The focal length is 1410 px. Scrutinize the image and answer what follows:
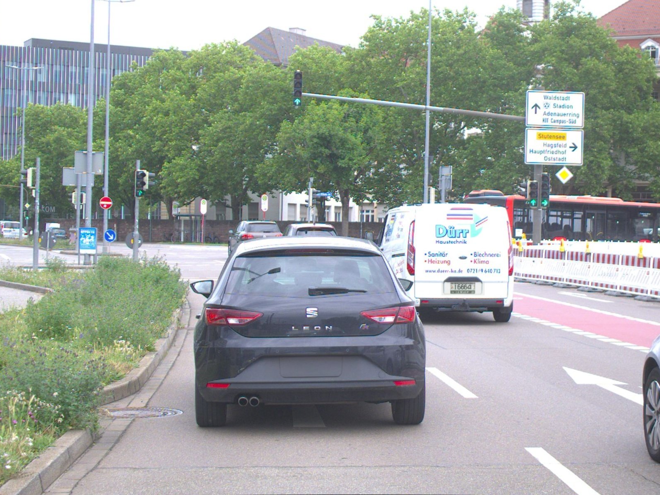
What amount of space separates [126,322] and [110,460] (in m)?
6.75

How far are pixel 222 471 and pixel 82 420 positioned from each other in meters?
1.24

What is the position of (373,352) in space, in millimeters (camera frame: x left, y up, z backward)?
(-297, -703, -9541)

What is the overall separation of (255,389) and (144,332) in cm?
658

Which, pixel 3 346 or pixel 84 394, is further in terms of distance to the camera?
pixel 3 346

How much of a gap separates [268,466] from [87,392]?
1499 millimetres

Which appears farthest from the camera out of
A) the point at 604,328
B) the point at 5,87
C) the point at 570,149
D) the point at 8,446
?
the point at 570,149

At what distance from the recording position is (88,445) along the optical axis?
9.29 meters

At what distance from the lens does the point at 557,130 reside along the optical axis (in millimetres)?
45755

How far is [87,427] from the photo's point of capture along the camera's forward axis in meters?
9.73

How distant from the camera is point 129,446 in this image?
9791 mm

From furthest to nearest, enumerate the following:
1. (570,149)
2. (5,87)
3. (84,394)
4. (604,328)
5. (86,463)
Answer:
1. (570,149)
2. (604,328)
3. (5,87)
4. (84,394)
5. (86,463)

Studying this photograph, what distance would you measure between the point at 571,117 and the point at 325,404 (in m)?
37.4

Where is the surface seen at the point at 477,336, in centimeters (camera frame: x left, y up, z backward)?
(-215, -129, -2062)

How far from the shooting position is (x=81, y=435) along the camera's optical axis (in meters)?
9.51

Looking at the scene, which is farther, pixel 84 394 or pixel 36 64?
pixel 36 64

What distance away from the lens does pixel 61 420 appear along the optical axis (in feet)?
31.0

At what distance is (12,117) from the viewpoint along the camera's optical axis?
11.1 meters

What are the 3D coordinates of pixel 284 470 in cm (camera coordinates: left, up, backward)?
(29, -139, -890)

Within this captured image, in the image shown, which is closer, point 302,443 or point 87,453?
point 87,453

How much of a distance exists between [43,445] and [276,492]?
4.91 feet

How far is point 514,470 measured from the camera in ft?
28.9

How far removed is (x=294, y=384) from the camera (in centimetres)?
954
